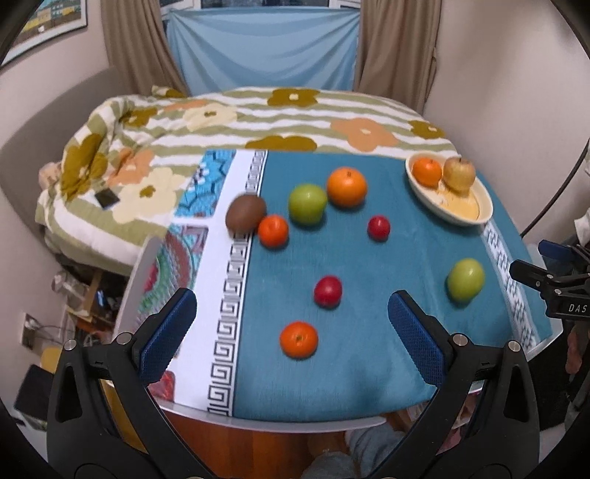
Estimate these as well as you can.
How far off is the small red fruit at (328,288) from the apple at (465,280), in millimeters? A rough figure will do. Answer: 169mm
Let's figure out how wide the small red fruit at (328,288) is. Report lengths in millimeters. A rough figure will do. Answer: 29mm
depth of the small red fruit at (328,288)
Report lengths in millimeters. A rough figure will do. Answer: 225mm
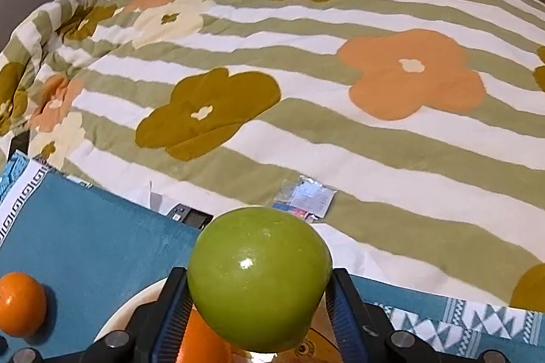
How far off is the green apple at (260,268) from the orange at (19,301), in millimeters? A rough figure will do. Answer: 236mm
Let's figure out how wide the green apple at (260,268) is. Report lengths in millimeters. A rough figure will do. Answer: 45mm
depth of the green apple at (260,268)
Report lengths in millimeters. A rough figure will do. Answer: 92mm
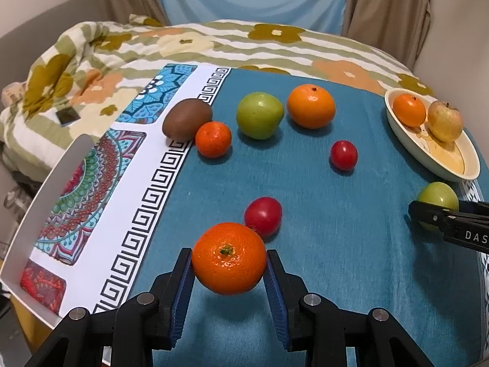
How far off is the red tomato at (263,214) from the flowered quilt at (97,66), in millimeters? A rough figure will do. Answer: 1013mm
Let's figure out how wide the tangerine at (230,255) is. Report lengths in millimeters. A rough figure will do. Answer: 34mm
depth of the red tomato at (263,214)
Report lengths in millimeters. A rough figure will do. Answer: 180mm
